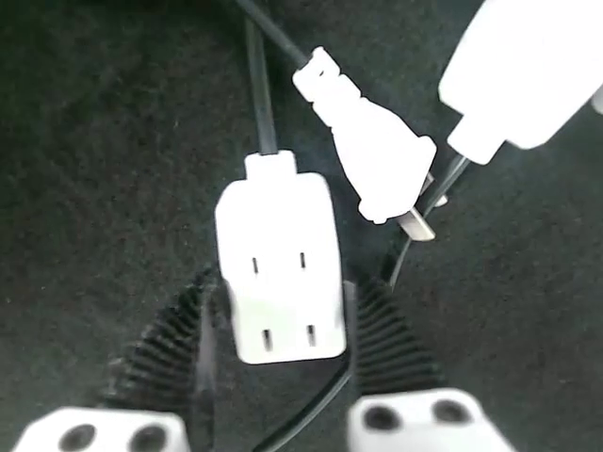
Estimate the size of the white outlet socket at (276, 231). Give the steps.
Actual span ~ 5.4 cm
Opposite edges: (269, 156), (289, 361)
Span in pixels = sqrt((289 - 269)**2 + (361 - 156)**2) = 206 px
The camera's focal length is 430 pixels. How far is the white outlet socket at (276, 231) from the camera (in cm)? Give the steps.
Distance = focal length * actual span / span in pixels = 430 * 5.4 / 206 = 11.3 cm
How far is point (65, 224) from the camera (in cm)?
12.1
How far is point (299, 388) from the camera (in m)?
0.150
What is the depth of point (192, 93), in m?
0.106
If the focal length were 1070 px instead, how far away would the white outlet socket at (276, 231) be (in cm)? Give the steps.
Distance = focal length * actual span / span in pixels = 1070 * 5.4 / 206 = 28.0 cm
